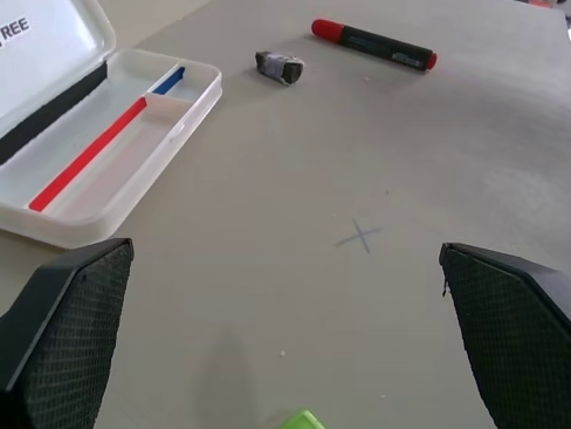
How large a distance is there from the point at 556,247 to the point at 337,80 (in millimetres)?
228

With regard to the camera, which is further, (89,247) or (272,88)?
(272,88)

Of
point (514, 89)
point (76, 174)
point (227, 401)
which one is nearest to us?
point (227, 401)

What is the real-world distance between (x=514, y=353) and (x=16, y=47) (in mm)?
325

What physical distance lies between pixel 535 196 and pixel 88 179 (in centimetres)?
29.3

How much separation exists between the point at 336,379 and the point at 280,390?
0.025 metres

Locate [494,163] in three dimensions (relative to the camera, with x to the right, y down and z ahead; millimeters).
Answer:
(154, -38, 349)

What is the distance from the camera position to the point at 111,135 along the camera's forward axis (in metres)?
0.288

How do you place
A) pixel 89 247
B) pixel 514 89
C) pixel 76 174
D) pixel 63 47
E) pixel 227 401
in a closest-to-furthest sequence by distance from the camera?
pixel 89 247 < pixel 227 401 < pixel 76 174 < pixel 63 47 < pixel 514 89

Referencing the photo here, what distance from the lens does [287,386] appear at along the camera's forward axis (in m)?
0.182

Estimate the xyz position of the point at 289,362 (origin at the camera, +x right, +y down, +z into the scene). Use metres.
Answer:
(0.001, 0.062, 0.191)

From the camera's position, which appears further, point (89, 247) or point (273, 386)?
point (273, 386)

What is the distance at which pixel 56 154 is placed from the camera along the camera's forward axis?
0.270 metres

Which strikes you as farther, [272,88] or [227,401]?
[272,88]

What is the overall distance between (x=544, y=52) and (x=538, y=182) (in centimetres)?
29.9

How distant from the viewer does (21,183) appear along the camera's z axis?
24.5 centimetres

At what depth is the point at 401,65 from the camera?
1.514ft

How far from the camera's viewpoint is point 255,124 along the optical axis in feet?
1.100

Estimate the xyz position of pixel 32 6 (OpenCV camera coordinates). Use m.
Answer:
(-0.170, -0.140, 0.297)

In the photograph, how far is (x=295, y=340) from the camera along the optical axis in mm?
200

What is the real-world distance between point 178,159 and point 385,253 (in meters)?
0.139

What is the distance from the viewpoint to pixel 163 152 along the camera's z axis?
0.894ft

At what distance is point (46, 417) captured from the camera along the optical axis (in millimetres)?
60
